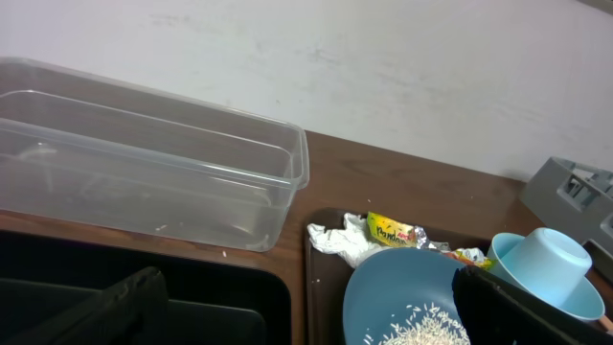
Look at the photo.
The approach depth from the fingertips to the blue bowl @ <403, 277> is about 15 cm.
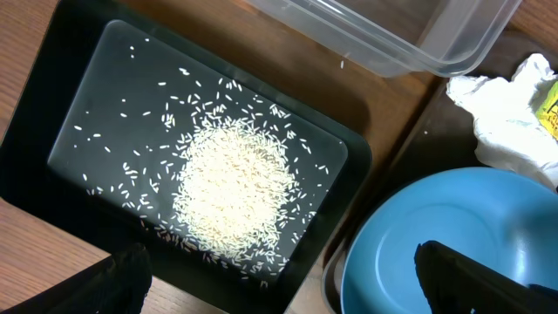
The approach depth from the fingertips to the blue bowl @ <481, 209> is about 14 cm.
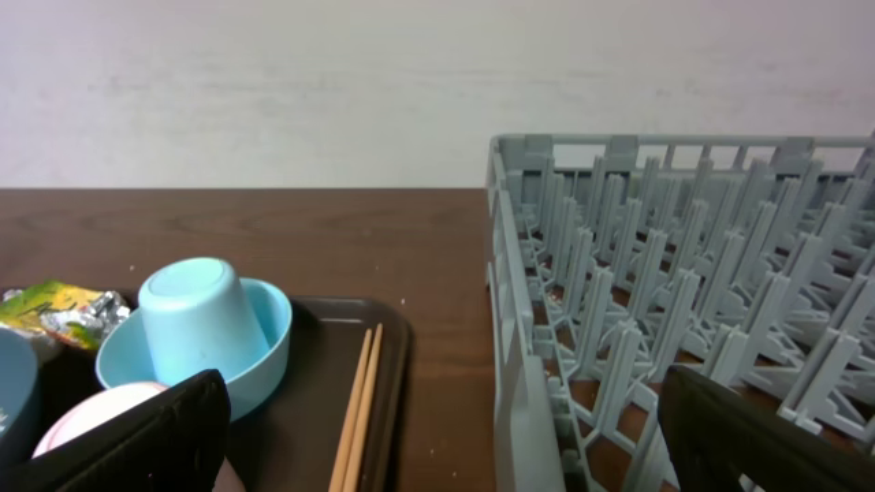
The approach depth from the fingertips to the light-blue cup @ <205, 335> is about 15 cm.
